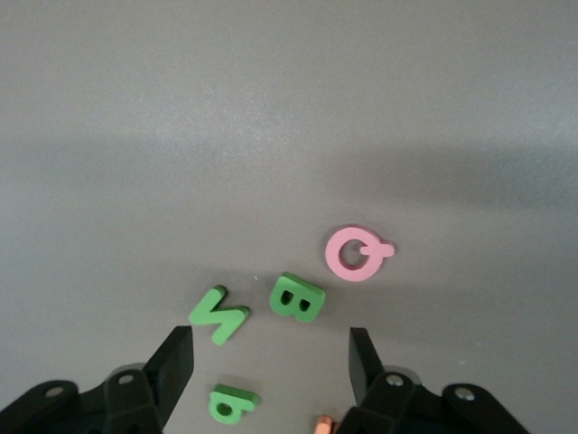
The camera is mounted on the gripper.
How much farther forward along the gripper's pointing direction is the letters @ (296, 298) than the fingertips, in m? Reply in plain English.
Depth-wise, along the approach, the letters @ (296, 298) lie in front of the fingers by 0.054 m.
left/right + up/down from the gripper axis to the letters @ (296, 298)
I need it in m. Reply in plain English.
To line the gripper up with the letters @ (296, 298), it should move 0.013 m right and 0.009 m up.
